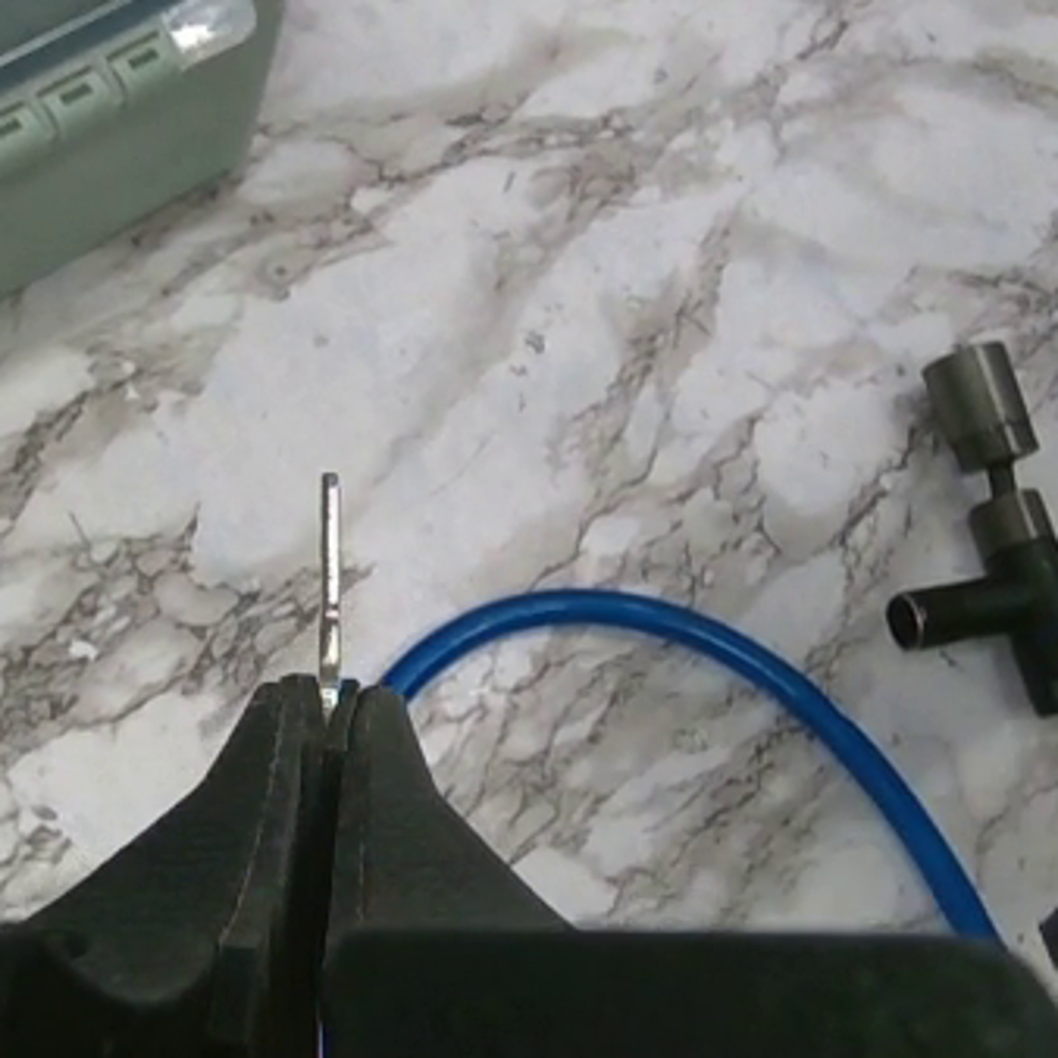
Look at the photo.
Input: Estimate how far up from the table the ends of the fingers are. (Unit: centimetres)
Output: Approximately 22.7 centimeters.
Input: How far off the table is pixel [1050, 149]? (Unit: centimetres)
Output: Approximately 0.0 centimeters.
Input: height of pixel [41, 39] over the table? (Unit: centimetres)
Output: Approximately 11.8 centimeters.
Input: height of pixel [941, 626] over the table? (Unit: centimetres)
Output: Approximately 1.7 centimeters.
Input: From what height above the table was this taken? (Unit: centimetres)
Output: Approximately 37.4 centimeters.
